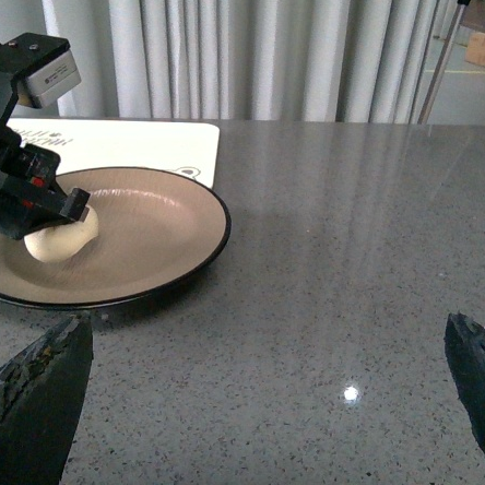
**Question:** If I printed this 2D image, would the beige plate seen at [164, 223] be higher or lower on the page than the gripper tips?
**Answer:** Higher.

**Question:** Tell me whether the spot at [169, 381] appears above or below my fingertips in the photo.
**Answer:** Below.

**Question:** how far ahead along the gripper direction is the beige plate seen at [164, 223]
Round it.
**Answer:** Roughly 29 cm.

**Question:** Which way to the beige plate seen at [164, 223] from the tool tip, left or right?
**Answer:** Left.

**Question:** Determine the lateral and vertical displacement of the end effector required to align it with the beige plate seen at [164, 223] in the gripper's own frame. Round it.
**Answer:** 7 cm left; 14 cm down.

